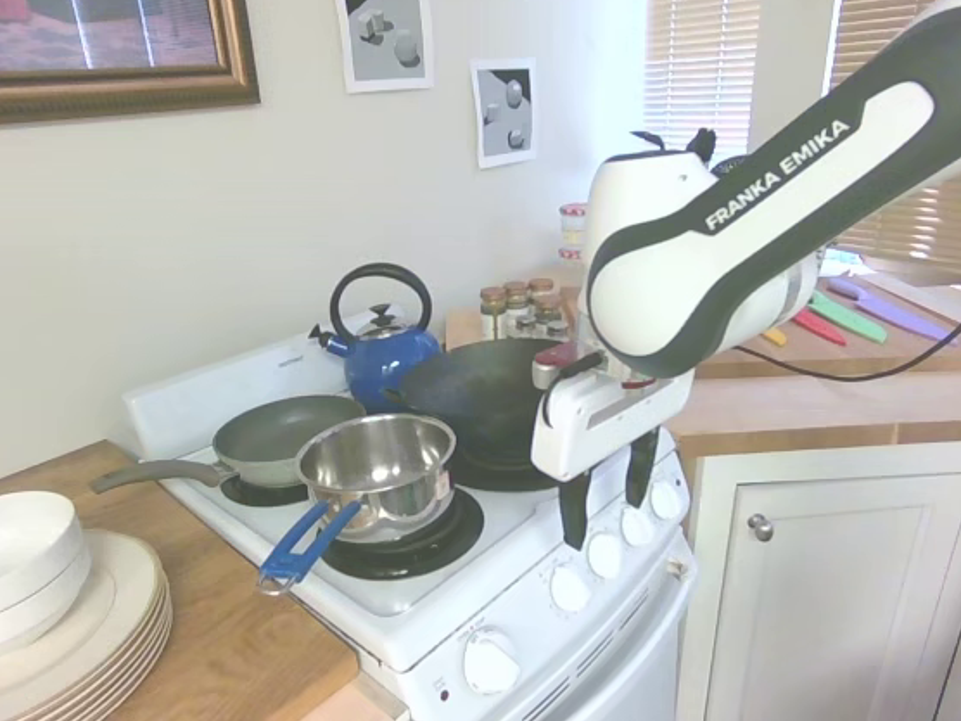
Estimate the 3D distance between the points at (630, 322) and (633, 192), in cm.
13.4
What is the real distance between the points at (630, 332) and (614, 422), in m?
0.179
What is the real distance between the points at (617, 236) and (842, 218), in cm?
13.2
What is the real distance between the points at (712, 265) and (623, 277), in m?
0.055
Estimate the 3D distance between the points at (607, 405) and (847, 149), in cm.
28.8
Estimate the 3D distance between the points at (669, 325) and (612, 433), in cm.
20.0
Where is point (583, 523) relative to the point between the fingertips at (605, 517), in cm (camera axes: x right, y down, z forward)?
-3.1, -0.5, -4.3
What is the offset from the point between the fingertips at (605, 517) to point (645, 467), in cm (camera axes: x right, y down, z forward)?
3.9, -4.9, -0.1
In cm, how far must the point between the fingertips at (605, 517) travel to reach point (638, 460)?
6.5
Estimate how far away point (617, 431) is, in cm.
59.5
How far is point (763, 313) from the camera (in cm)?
44.3
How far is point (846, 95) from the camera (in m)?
0.328
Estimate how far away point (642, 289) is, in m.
0.413
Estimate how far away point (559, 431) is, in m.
0.548
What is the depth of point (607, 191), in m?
0.521
